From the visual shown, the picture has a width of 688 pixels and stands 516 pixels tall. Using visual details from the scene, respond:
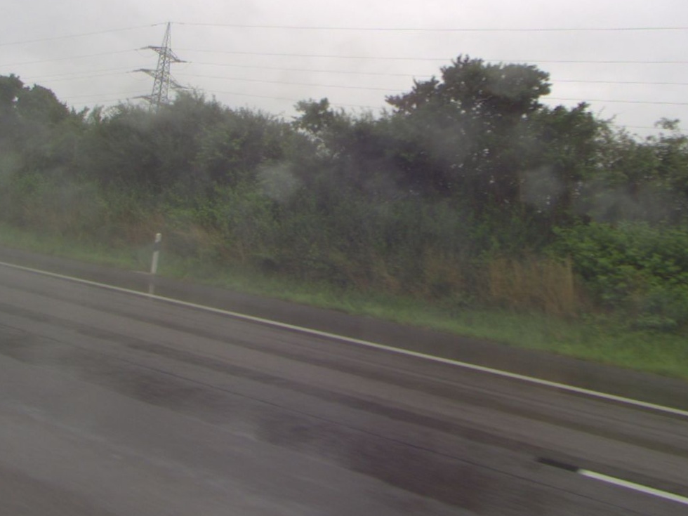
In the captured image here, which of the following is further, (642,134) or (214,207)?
(214,207)

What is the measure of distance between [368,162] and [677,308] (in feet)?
37.6

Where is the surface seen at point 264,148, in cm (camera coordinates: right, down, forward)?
(-296, -392, 2563)

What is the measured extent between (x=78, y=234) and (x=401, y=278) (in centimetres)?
1261

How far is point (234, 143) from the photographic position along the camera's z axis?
24275 mm

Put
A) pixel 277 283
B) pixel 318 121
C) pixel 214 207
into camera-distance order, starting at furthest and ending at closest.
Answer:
pixel 214 207 > pixel 318 121 > pixel 277 283

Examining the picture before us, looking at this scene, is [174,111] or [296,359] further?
[174,111]

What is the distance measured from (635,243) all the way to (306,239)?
28.5 feet

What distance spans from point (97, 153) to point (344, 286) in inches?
573

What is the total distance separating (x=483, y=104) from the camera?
19399 mm

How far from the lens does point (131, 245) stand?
23037mm

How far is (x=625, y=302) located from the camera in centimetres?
1643

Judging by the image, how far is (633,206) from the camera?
18.9 m

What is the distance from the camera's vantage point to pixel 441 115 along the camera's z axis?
1945 centimetres

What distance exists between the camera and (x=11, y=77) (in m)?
31.0

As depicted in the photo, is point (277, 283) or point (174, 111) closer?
point (277, 283)

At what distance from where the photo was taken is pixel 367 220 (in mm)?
21367

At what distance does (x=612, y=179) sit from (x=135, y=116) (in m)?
18.2

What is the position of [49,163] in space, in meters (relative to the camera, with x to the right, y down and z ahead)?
(-12.60, -3.87, 29.30)

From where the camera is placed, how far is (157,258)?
61.3 ft

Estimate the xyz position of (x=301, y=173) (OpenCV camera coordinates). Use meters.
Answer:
(-1.51, -2.87, 24.45)

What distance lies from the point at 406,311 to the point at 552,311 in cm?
366

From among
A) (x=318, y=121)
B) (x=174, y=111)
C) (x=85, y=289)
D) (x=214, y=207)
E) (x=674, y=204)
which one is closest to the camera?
(x=85, y=289)
